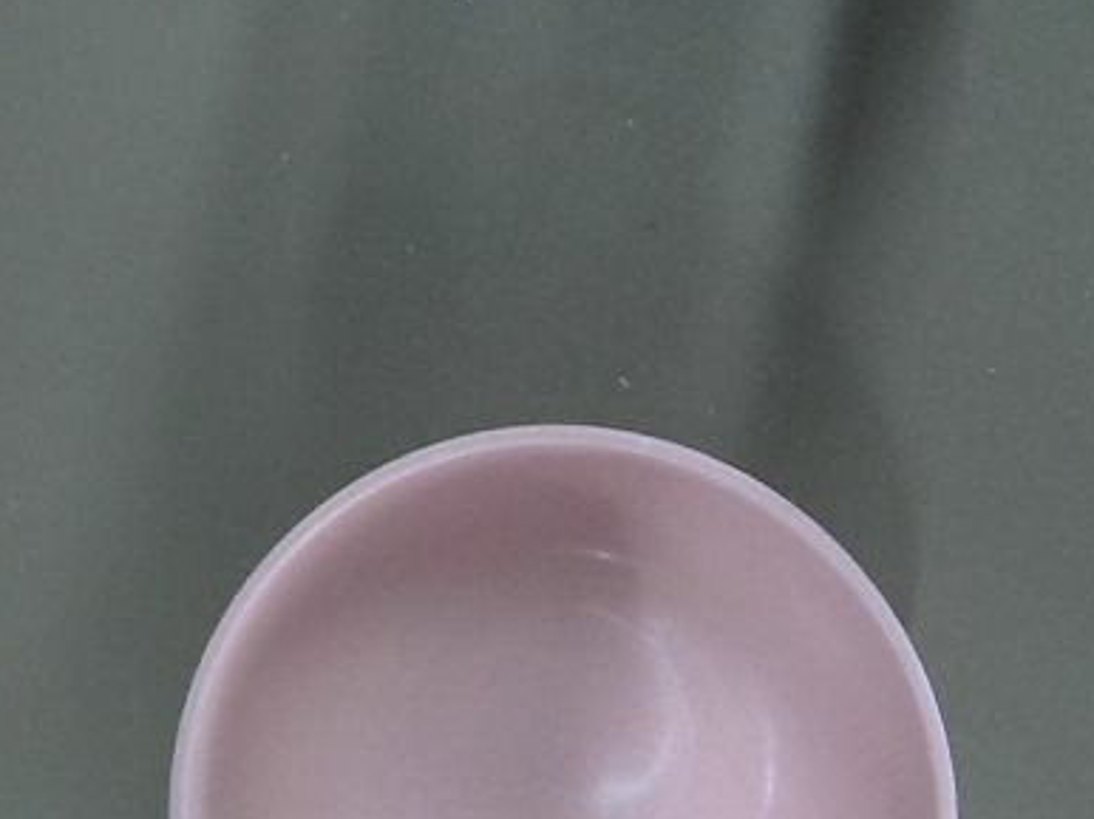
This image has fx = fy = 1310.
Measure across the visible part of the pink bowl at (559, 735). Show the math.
True size ~ 13.3 cm
Edge pixels: (182, 726), (939, 726)
Apparent size = 939 - 182 = 757 px
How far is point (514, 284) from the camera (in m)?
0.285
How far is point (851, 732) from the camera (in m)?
0.246
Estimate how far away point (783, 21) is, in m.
0.283
